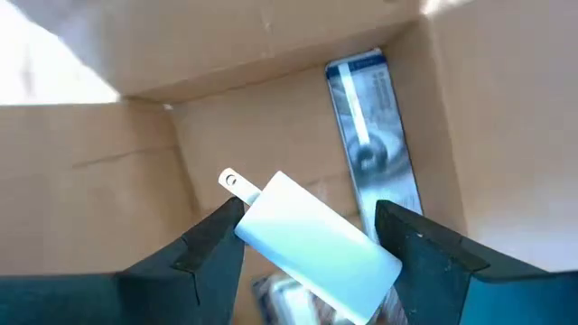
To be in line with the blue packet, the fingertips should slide 67mm right.
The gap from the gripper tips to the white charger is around 24mm.
